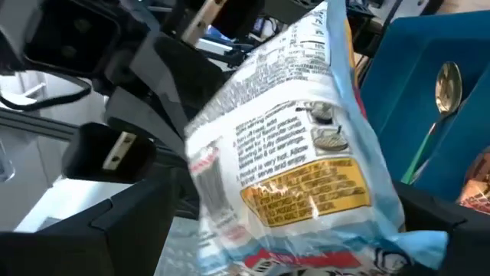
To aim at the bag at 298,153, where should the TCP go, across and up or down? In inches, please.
0.2 in right, then 1.0 in up
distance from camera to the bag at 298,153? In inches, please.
2.8 in
